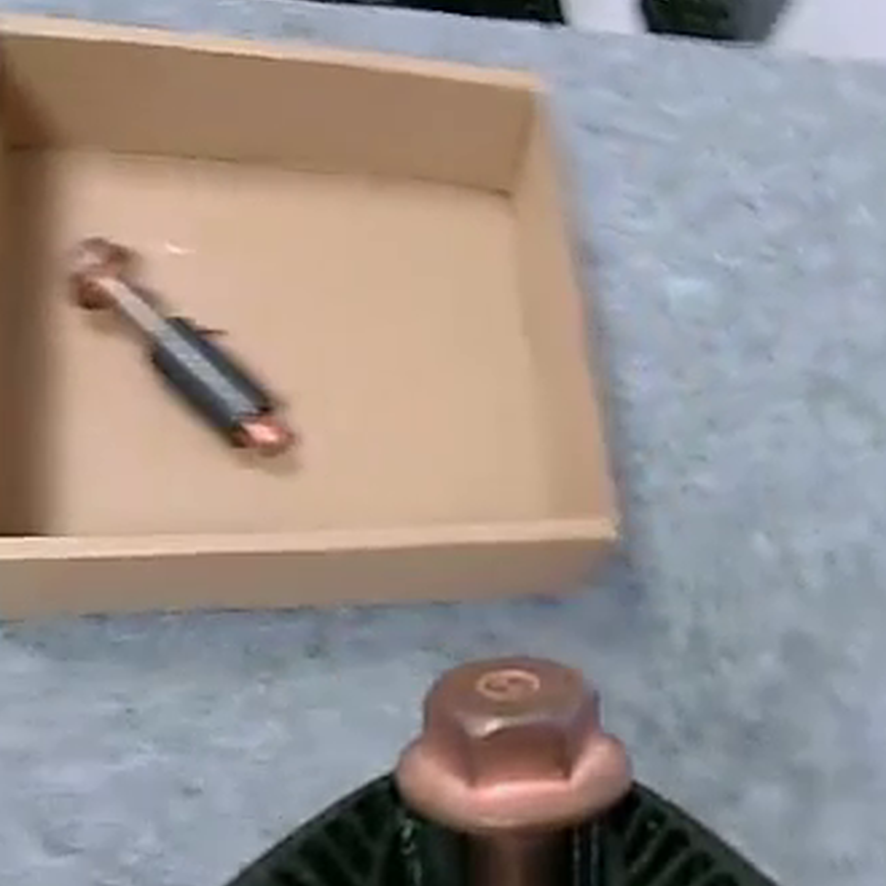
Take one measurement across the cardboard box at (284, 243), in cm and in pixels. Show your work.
Real size ≈ 15.8 cm
Edge pixels: (284, 46), (284, 605)
Size in pixels = 605 - 46 = 559 px
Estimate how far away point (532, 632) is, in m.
0.35
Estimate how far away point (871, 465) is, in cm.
39.9
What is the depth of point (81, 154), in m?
0.37
